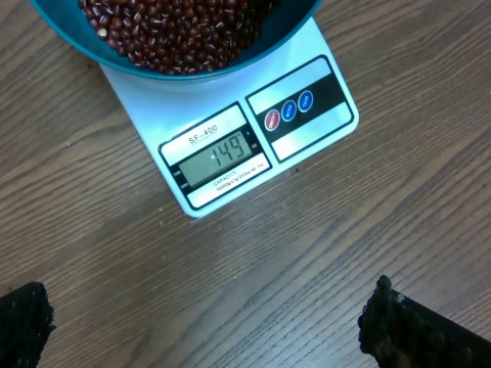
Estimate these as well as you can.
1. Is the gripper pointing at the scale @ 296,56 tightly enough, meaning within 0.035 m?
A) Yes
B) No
B
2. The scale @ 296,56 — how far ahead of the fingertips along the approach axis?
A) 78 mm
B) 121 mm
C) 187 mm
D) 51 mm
C
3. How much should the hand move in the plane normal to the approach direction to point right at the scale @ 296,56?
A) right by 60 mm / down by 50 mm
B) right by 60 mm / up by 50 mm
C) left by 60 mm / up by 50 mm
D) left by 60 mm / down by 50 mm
B
